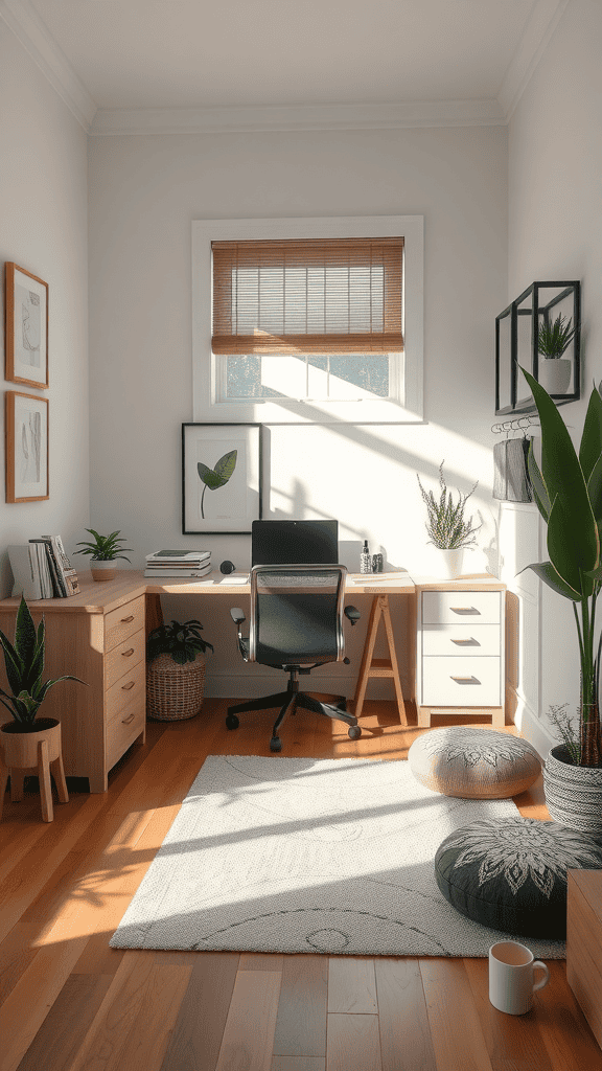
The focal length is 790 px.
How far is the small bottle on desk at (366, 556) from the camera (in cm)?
413.3
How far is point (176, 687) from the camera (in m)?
3.92
